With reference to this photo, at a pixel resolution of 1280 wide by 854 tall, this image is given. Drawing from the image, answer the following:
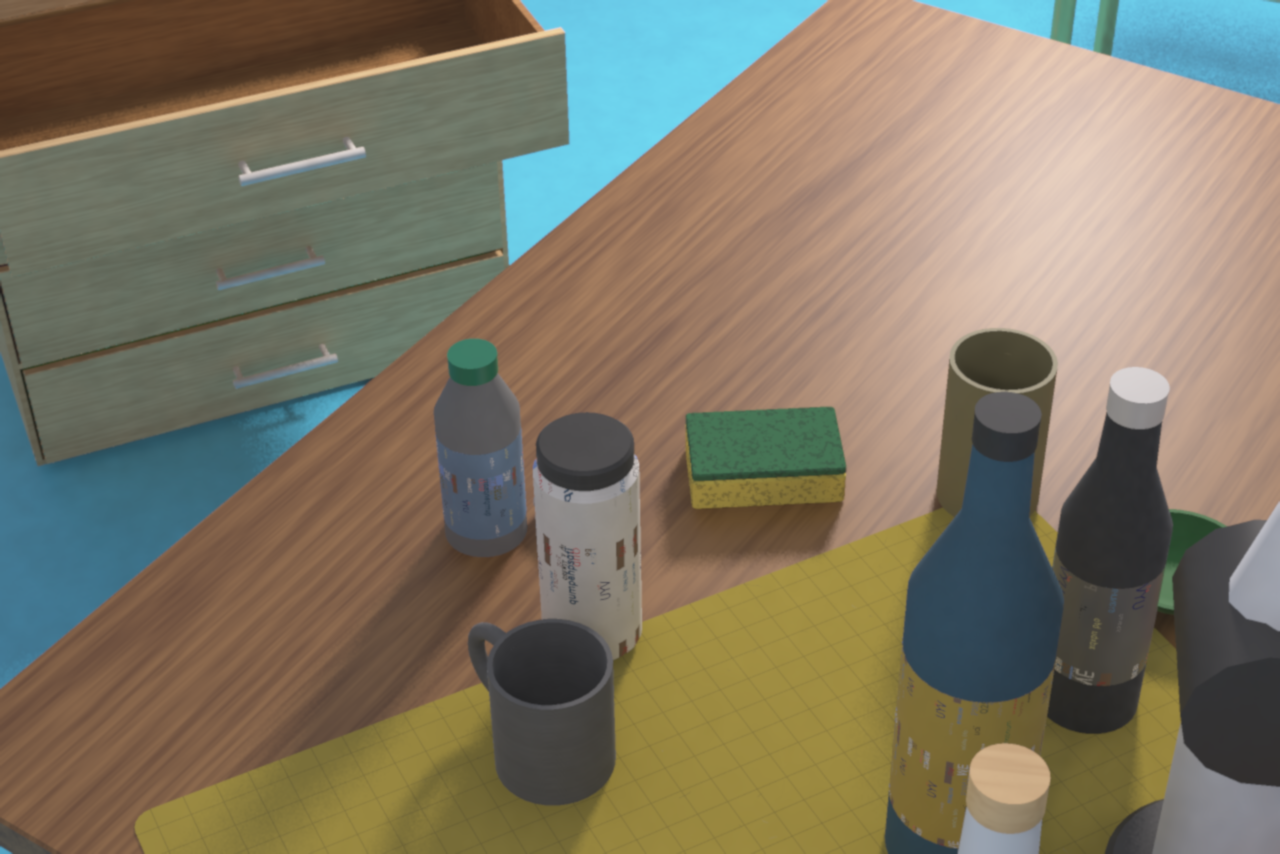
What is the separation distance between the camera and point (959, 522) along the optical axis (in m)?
1.00

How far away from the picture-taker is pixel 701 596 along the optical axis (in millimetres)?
1307

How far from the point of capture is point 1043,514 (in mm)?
1360

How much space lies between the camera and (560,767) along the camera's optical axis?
1159mm

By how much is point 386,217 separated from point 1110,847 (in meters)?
1.65

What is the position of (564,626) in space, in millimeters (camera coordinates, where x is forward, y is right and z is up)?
(1181, -42, -111)

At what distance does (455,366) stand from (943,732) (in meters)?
0.38

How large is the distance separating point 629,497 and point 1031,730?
0.27m

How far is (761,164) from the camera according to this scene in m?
1.69

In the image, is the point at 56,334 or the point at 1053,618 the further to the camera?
the point at 56,334

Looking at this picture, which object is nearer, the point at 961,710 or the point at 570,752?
the point at 961,710

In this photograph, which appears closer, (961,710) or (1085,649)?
(961,710)

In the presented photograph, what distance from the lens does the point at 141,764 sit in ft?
3.96

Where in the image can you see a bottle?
(1112, 562)

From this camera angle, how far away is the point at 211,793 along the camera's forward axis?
118.9 centimetres

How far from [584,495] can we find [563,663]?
10.0 centimetres

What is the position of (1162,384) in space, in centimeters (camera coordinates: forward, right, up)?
(109.0, 26.9, 2.2)

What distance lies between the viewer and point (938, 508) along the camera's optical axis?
1366mm
